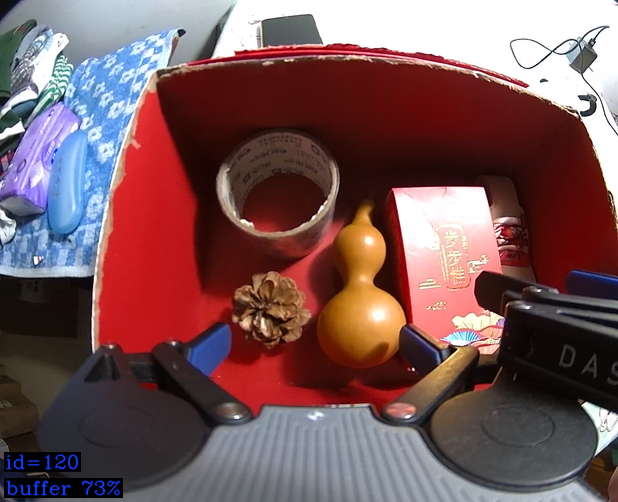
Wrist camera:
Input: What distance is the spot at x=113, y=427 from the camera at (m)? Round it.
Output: approx. 0.05 metres
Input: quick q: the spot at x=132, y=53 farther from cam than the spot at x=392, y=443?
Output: yes
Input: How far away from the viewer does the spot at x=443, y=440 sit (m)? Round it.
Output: approx. 0.05 metres
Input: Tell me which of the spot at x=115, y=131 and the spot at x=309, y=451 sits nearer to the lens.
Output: the spot at x=309, y=451
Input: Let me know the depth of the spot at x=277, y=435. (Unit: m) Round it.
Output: approx. 0.06 metres
